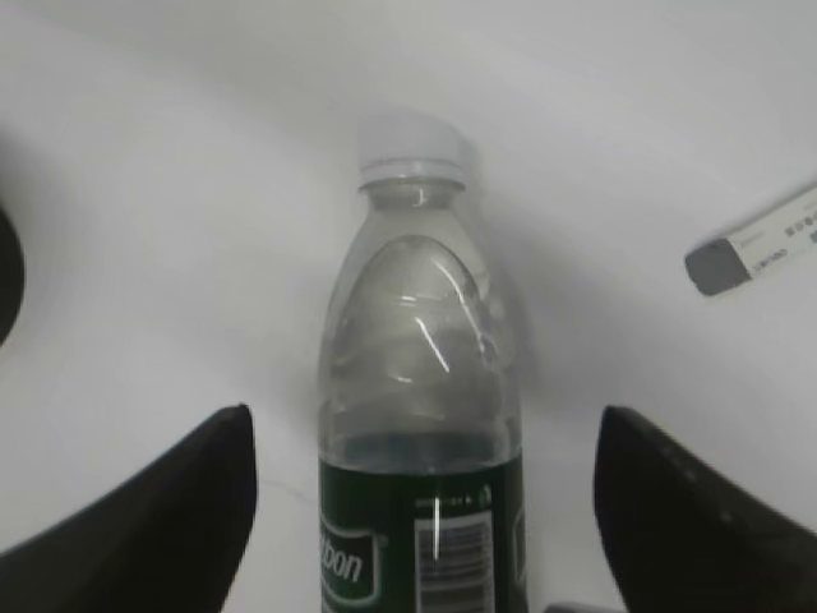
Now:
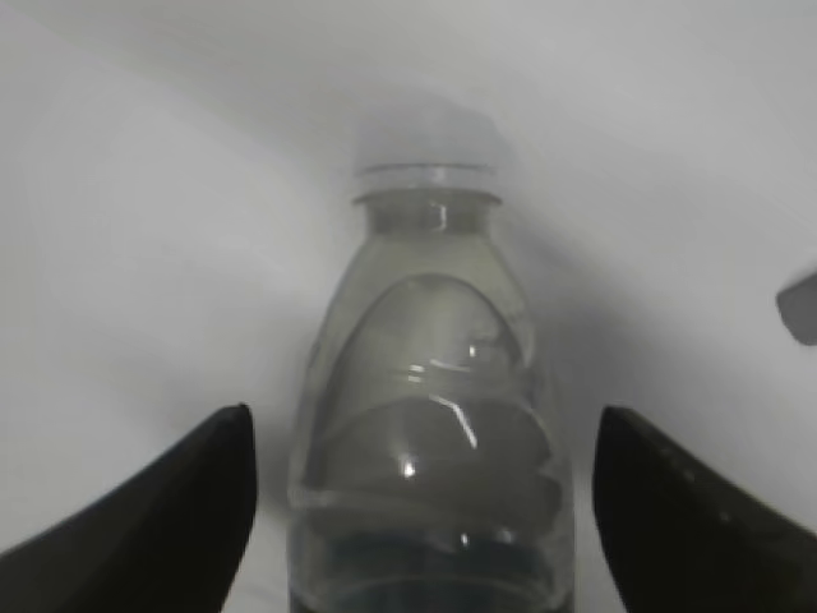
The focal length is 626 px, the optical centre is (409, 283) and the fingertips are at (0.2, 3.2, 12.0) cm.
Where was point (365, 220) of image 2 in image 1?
[368, 202]
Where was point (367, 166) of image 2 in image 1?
[367, 162]
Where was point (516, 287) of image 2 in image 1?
[474, 245]
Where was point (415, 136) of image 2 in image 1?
[400, 139]
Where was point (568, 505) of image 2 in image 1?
[515, 398]
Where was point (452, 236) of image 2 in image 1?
[428, 210]
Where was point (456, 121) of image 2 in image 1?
[429, 128]
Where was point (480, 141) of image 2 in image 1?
[447, 141]
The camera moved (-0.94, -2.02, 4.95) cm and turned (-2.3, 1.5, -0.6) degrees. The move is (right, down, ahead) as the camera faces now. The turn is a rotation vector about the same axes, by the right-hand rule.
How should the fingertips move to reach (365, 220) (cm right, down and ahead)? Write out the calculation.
Match in image 1: (368, 202)
Lens distortion: small
With the camera's turn undone = (368, 202) rotated by (2.3, -1.5, 0.6) degrees = (352, 176)
Disparity in y = 176 - 220 = -44 px
Pixels from centre = 176 - 283 = -107 px
Depth = (focal length * move down - pixels from centre * move ahead) / disparity = (626 * (-2.02) - (-107) * 4.95) / (-44) = (-1264.52 - (-529.65)) / (-44) = -734.87 / (-44) = 16.7 cm
Right of the camera = (x - centre x) * depth / focal length = (365 - 409) * 16.7 / 626 = -1.2 cm
Down from the camera = (y - centre y) * depth / focal length = (220 - 283) * 16.7 / 626 = -1.7 cm
From the fingertips = (right, down, depth) - fingertips = (-1.2, -1.7, 16.7) - (0.2, 3.2, 12.0) = (-1.4, -4.9, 4.7) cm
Between the fingers? no
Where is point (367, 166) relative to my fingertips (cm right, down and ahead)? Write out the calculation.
Match in image 1: (367, 162)
Lens distortion: small
With the camera's turn undone = (367, 162) rotated by (2.3, -1.5, 0.6) degrees = (351, 135)
Disparity in y = 135 - 166 = -31 px
Pixels from centre = 135 - 283 = -148 px
Depth = (focal length * move down - pixels from centre * move ahead) / disparity = (626 * (-2.02) - (-148) * 4.95) / (-31) = (-1264.52 - (-732.6)) / (-31) = -531.92 / (-31) = 17.2 cm
Right of the camera = (x - centre x) * depth / focal length = (367 - 409) * 17.2 / 626 = -1.2 cm
Down from the camera = (y - centre y) * depth / focal length = (166 - 283) * 17.2 / 626 = -3.2 cm
From the fingertips = (right, down, depth) - fingertips = (-1.2, -3.2, 17.2) - (0.2, 3.2, 12.0) = (-1.4, -6.4, 5.2) cm
Between the fingers? no
